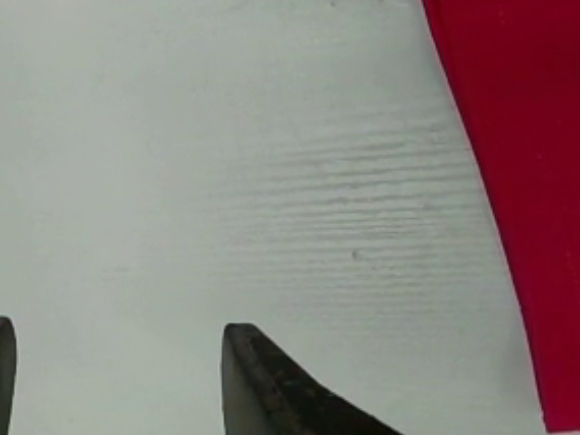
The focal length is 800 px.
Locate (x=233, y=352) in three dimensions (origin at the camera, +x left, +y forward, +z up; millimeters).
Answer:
(9, 130, -22)

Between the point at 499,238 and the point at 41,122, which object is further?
the point at 41,122

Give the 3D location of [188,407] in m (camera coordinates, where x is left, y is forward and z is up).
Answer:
(0.040, 0.306, -0.074)

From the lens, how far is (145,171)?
275mm

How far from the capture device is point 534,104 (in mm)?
233

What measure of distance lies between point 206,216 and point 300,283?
39 mm

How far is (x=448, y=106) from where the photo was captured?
24.4 cm

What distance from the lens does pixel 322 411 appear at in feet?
0.32

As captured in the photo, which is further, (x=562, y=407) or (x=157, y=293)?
(x=157, y=293)

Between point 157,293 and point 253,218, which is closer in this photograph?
point 253,218

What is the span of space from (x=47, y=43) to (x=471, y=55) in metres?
0.14

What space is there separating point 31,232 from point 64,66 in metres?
0.07

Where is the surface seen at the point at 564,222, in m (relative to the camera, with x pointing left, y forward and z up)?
(-0.077, 0.243, -0.002)

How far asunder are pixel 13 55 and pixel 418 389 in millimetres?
182

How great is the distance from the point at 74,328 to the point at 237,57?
12.9 centimetres

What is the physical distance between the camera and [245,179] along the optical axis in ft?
0.88

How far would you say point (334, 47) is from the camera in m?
0.24

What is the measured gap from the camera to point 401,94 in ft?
0.81

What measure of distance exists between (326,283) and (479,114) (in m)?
0.07

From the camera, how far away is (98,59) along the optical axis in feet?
0.87

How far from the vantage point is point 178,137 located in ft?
0.88
